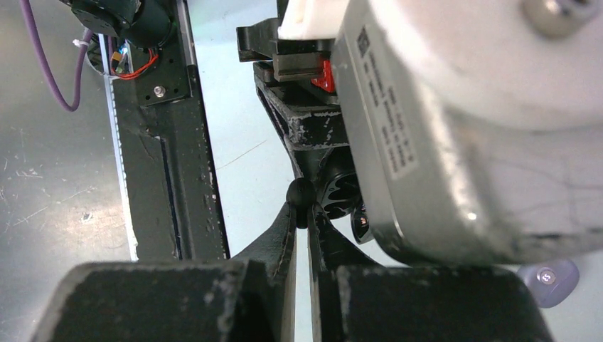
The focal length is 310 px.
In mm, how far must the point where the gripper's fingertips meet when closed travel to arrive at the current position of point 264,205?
241

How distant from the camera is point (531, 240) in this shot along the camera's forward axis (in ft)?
0.118

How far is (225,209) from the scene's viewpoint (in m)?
0.389

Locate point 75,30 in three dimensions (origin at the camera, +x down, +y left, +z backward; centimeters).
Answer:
(-19.7, 31.9, -42.2)

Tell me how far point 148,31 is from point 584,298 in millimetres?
583

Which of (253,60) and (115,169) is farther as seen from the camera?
(115,169)

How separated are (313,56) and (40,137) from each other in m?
0.506

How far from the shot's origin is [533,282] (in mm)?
324

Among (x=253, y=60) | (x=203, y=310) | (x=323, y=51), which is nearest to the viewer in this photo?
(x=203, y=310)

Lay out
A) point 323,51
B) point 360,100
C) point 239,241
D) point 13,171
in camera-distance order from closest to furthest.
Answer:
point 360,100 → point 323,51 → point 239,241 → point 13,171

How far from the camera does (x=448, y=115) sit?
37 millimetres

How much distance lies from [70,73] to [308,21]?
1.615ft

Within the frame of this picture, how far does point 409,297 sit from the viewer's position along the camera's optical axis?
0.104 feet

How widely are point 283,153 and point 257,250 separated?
301 mm

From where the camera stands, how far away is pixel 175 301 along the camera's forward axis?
0.103 ft

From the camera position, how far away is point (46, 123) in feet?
1.383

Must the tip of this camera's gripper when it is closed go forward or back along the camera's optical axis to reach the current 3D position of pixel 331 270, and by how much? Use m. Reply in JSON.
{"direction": "back", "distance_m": 0.079}

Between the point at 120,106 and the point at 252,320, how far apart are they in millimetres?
457

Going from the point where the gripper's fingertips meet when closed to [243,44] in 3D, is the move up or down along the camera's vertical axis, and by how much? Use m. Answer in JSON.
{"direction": "up", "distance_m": 0.076}

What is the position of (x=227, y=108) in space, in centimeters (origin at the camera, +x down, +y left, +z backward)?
(-8.2, 9.8, -39.4)

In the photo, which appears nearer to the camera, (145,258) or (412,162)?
(412,162)

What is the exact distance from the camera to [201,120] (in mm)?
394

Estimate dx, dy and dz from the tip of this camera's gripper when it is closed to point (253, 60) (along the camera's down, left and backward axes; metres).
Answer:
(-0.069, 0.023, 0.007)

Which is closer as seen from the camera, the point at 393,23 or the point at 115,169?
the point at 393,23

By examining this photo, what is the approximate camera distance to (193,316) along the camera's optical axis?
1.20 inches

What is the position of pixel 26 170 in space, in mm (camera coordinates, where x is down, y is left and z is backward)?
(-2, 387, -422)

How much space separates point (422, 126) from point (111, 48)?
1.633ft
